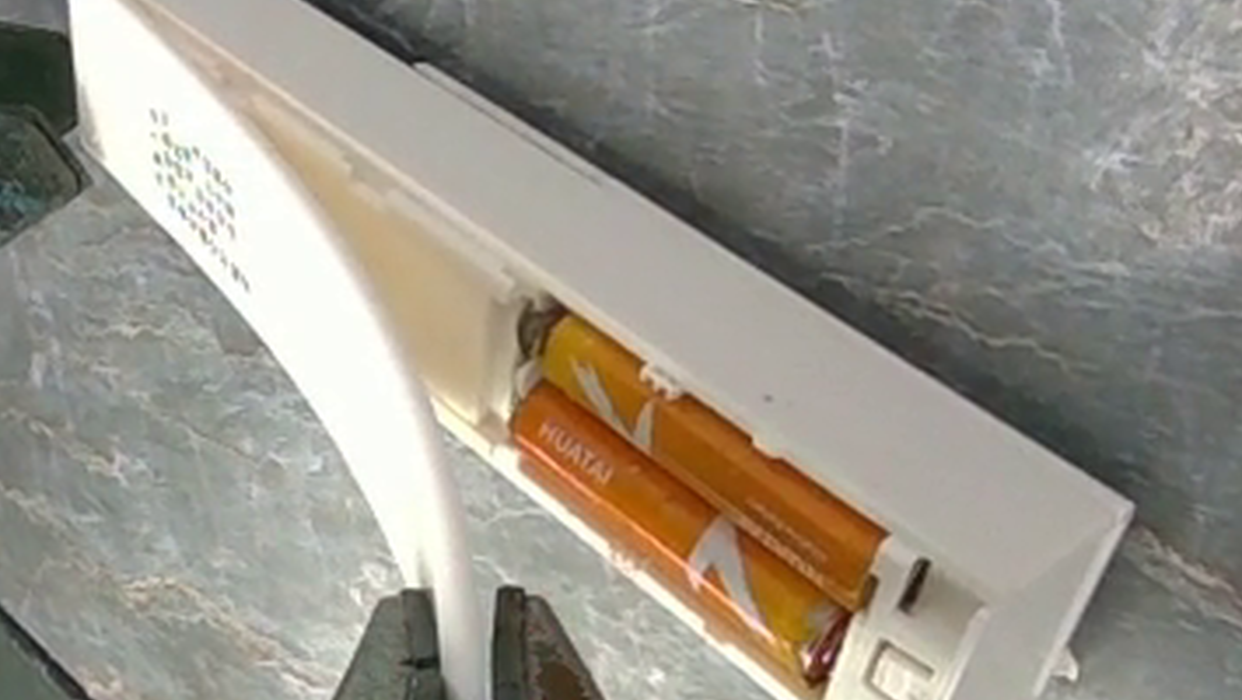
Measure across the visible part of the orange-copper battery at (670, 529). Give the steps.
True size ≈ 4.1 cm
Edges: (519, 411), (836, 659)
Size in the image = √((836 - 519)² + (659 - 411)²) = 402 px
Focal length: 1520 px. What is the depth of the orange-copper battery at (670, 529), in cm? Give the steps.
Depth = focal length · true size / size in the image = 1520 · 4.1 / 402 = 15.5 cm
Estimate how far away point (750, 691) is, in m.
0.19
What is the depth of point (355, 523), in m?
0.24
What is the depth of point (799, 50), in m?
0.15
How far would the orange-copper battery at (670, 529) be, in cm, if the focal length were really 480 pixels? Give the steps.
Depth = focal length · true size / size in the image = 480 · 4.1 / 402 = 4.9 cm
